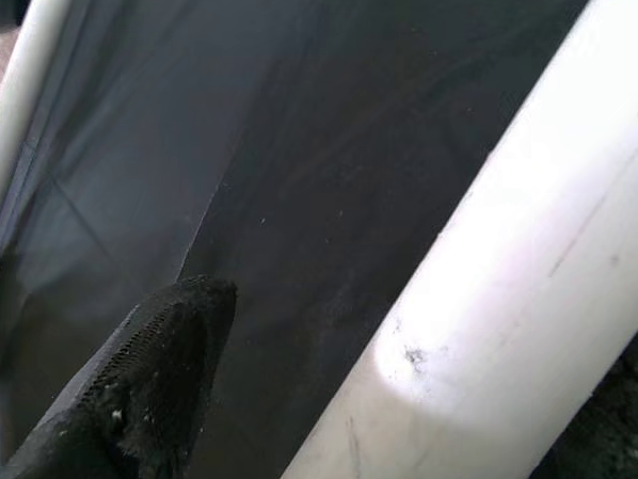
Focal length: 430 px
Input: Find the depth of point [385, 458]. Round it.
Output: approx. 0.06 m
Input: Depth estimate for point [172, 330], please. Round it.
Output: approx. 0.07 m
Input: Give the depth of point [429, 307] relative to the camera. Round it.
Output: approx. 0.07 m
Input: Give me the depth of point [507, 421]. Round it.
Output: approx. 0.06 m
